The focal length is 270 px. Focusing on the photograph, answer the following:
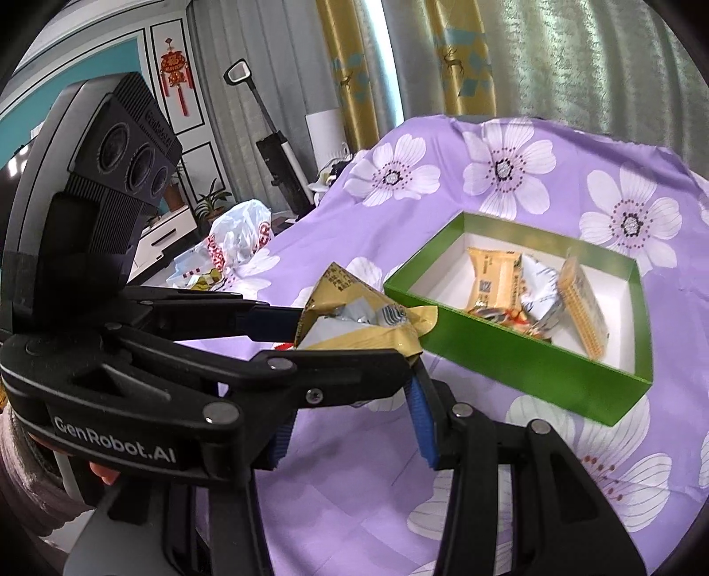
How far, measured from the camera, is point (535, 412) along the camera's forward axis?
0.595 feet

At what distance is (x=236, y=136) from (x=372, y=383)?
2261mm

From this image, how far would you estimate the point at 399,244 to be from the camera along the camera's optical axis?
0.442m

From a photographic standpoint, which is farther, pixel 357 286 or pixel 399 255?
pixel 399 255

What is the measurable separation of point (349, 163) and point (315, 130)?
499 mm

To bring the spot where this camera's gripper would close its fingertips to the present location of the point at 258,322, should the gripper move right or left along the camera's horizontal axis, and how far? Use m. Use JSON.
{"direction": "left", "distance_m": 0.051}

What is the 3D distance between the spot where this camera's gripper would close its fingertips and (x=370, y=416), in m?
0.122

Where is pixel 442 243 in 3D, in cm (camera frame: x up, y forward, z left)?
(5.9, 33.1, -11.0)

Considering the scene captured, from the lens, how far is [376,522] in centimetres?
14.3

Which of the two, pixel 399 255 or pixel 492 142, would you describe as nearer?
pixel 399 255

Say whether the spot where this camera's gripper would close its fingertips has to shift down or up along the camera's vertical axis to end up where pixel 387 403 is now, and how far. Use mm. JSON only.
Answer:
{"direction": "down", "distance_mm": 67}

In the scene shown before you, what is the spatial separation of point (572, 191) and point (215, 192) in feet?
8.054

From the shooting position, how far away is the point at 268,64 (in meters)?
1.139

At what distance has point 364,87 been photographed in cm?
96.6

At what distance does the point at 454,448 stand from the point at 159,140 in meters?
0.156

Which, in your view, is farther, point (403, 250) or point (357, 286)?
point (403, 250)

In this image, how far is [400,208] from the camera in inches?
21.10

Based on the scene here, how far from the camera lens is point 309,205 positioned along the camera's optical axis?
144.7cm

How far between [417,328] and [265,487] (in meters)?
0.184

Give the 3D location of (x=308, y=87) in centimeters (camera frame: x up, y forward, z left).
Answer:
(105.3, 111.4, 24.5)

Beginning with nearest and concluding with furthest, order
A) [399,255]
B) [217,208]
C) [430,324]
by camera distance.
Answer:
[430,324] → [399,255] → [217,208]

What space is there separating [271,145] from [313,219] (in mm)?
886

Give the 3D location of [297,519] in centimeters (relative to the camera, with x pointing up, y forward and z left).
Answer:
(-17.6, 14.9, 4.5)

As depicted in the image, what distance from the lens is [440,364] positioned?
0.834 ft

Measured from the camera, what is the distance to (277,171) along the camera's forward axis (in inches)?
50.41

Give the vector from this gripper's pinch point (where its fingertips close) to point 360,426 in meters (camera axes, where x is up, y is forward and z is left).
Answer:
(-0.083, 0.088, -0.003)

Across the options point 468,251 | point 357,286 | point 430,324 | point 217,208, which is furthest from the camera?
point 217,208
